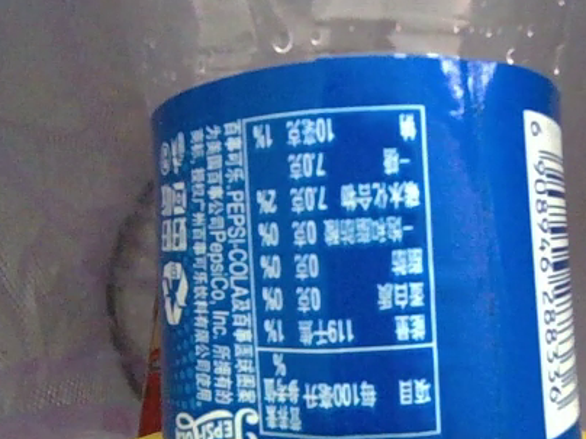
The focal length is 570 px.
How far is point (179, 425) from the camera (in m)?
0.06
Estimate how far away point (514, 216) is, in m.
0.06
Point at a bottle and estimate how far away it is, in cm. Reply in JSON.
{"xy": [370, 404], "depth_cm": 5.5}
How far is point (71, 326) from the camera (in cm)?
27.4
